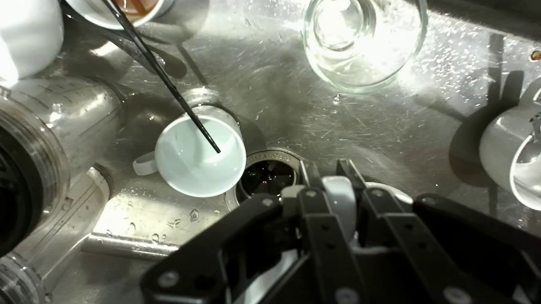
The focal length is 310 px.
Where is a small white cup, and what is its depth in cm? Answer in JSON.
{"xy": [201, 172], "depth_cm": 31.5}
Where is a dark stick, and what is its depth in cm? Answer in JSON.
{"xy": [119, 14], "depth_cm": 24.3}
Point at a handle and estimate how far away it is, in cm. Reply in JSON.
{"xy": [145, 167], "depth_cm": 30.8}
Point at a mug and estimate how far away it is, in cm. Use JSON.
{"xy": [509, 148], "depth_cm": 31.3}
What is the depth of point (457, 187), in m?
0.410
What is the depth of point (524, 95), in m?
0.346
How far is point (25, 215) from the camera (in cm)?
17.0
